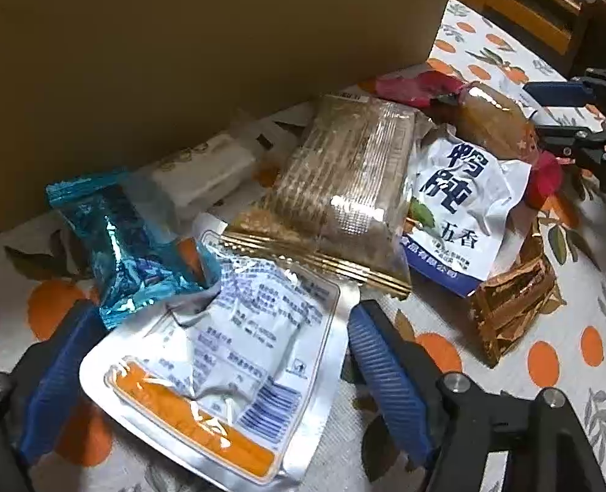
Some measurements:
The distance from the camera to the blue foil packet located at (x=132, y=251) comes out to 4.4in.
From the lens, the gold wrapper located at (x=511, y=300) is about 4.9in away.
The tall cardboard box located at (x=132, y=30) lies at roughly 3.7in from the camera.
